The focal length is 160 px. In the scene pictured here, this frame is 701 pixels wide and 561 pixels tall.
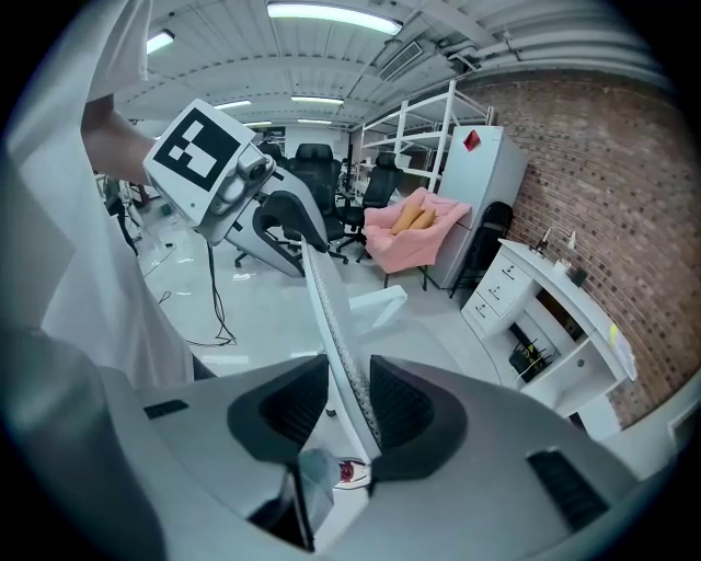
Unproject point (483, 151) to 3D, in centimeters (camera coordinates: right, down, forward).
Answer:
(100.6, -93.9, 86.7)

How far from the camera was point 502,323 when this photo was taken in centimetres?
102.6

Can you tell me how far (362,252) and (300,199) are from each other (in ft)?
5.955

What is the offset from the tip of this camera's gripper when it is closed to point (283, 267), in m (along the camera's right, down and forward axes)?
(-0.066, -0.062, 0.066)

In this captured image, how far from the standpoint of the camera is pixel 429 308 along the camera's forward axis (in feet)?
4.487

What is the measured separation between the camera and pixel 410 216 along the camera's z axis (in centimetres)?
141.1

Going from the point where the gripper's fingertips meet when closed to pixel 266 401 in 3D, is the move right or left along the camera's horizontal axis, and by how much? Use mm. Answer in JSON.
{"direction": "left", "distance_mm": 25}

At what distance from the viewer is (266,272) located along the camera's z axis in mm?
1504

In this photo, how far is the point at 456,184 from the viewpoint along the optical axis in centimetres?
120.2

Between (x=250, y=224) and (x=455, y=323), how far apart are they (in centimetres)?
154.5

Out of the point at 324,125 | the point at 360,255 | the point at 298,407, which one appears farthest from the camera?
the point at 324,125

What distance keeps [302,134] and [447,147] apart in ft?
15.569

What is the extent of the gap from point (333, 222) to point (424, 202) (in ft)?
2.973

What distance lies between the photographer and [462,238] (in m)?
1.228

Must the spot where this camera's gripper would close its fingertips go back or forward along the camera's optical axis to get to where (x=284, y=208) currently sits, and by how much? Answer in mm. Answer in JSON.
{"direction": "forward", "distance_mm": 86}

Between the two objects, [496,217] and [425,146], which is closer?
[496,217]

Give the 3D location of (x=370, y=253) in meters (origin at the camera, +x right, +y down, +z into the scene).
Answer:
(0.192, -0.211, 1.536)

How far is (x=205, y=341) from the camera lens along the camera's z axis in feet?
2.894

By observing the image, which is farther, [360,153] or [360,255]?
[360,153]

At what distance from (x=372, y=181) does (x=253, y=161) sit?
6.853ft

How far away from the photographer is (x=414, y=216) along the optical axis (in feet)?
4.595

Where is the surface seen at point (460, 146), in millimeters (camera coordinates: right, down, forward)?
(947, -1116, 1047)

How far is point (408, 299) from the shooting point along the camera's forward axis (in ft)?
4.682

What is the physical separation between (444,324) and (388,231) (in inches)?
37.62

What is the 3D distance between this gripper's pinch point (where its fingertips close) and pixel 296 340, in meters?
1.035

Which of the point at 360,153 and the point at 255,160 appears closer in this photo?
the point at 255,160

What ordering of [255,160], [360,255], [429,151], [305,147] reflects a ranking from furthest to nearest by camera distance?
[429,151], [360,255], [305,147], [255,160]
